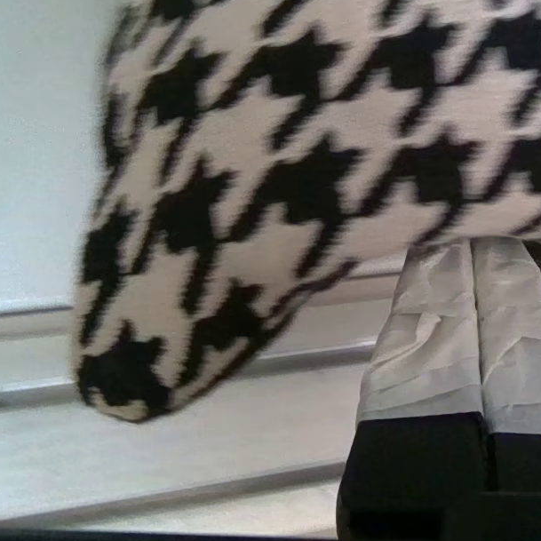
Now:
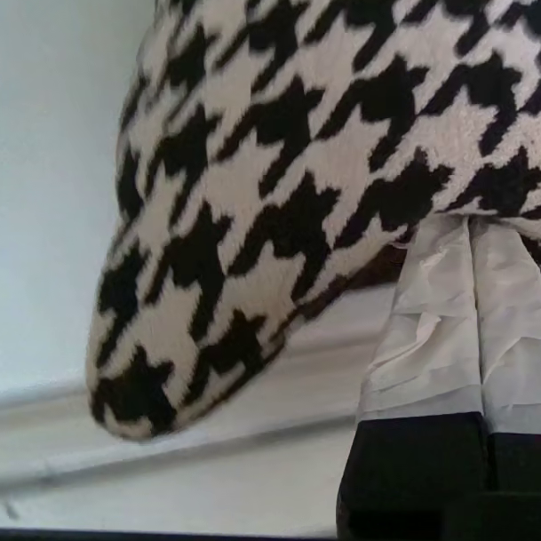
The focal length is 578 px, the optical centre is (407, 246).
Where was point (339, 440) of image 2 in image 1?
[299, 380]
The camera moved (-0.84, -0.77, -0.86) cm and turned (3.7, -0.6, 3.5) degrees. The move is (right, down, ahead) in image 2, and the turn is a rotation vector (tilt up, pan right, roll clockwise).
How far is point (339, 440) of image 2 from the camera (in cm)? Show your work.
Match in image 1: (299, 380)
Lens distortion: small
Corrected for the turn = (299, 380) rotated by (-3.7, 0.6, -3.5) degrees = (313, 426)
Shift in x = 313 - 339 = -26 px
Pixels from centre = 313 - 407 = -94 px
Depth = (focal length · move right - pixels from centre · move ahead) / shift = (578 · (-0.84) - (-94) · (-0.86)) / (-26) = (-485.52 - 80.84) / (-26) = -566.36 / (-26) = 21.8 cm
